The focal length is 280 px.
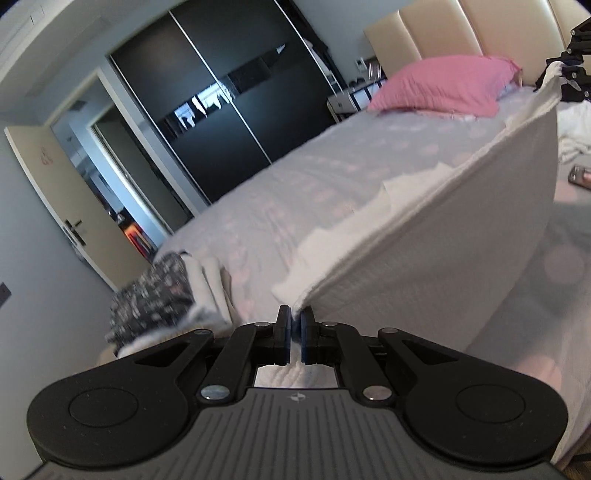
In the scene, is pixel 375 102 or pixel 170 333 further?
pixel 375 102

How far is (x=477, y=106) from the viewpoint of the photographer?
733 mm

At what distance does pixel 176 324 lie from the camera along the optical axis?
0.452m

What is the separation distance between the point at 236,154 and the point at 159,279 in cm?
213.5

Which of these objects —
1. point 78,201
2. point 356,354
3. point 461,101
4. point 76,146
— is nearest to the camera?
point 356,354

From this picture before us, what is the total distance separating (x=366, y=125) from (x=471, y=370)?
1407 mm

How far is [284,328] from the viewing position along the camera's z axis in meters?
0.109

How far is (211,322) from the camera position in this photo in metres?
0.479

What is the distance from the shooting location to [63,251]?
1.525m

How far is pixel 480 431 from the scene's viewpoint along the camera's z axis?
39 millimetres

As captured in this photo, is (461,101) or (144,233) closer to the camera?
(461,101)

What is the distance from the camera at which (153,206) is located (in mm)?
3551

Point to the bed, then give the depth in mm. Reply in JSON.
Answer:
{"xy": [280, 192], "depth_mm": 1083}

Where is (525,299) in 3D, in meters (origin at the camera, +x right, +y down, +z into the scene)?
(0.287, 0.066, 0.255)

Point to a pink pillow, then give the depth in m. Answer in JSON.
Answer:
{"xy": [439, 86], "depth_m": 0.859}

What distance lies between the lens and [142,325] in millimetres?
439

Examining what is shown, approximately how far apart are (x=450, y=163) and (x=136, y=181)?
3919mm

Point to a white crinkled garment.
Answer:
[424, 236]

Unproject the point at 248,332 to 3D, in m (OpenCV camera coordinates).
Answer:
(-0.018, 0.031, 0.097)

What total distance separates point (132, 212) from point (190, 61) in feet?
7.603
